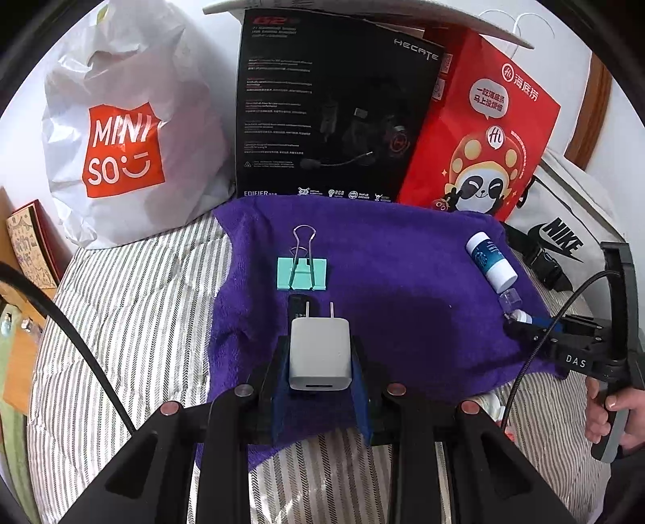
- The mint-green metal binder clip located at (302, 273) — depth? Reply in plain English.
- Maybe 21 cm.
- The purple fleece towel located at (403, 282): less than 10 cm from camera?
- no
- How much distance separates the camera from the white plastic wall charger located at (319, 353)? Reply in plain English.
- It's 10 cm away.
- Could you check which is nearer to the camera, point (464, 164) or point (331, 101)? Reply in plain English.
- Point (331, 101) is in front.
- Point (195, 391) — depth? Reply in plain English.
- I'd estimate 15 cm.
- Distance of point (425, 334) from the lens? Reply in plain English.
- Close to 20 cm.
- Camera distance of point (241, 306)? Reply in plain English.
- Maybe 15 cm.
